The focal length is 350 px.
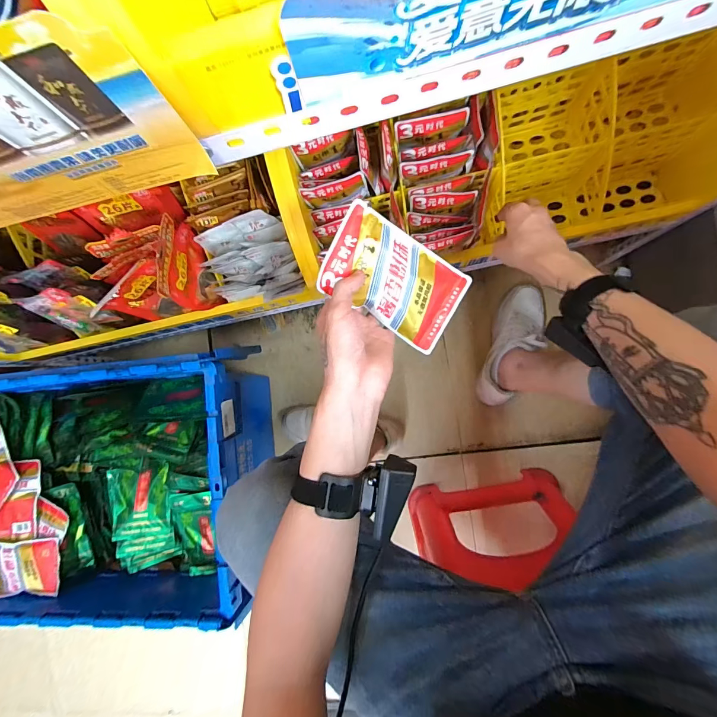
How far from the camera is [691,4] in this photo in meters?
0.191

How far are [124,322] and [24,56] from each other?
0.592m

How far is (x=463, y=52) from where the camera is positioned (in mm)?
189

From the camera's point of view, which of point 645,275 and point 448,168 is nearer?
point 448,168

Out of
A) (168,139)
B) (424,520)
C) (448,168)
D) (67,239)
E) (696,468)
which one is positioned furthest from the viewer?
(424,520)

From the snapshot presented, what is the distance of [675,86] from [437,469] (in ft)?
2.759

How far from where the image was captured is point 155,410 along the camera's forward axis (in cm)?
60.1

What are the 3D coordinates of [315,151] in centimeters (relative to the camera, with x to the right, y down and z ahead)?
(-6.4, -30.6, 50.5)

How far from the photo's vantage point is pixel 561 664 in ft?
1.151

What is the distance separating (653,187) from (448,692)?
0.830m

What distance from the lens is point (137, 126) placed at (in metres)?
0.188

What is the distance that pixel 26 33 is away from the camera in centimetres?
13.6

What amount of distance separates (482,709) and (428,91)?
20.74 inches

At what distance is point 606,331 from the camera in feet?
1.112

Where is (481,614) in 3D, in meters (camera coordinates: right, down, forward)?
(0.128, 0.267, 0.381)

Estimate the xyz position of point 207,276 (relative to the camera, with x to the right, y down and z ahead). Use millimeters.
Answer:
(-265, -144, 600)

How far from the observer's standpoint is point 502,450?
0.861 metres

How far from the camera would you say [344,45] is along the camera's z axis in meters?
0.169

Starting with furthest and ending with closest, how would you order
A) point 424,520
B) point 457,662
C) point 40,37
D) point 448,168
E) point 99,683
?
point 99,683
point 424,520
point 448,168
point 457,662
point 40,37

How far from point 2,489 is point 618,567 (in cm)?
93.8

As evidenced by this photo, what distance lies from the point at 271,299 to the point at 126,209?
253 mm

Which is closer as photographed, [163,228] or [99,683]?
[163,228]
